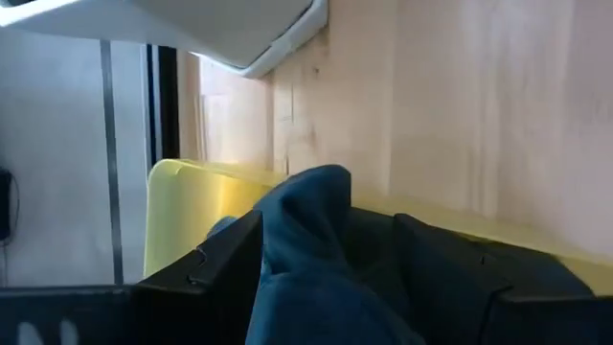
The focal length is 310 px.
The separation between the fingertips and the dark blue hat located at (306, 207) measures 0.019 m.
